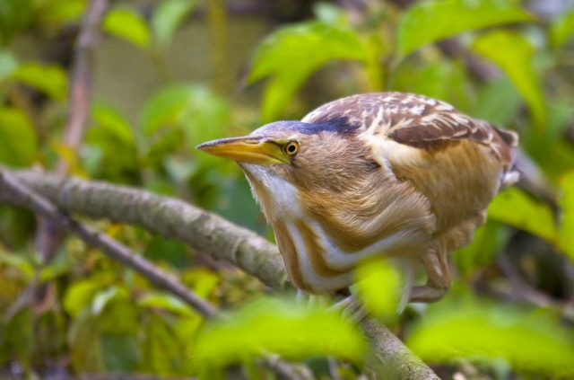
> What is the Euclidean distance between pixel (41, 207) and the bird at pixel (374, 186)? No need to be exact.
12 in
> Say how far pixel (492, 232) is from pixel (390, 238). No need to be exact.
13 in
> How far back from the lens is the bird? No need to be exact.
28 in
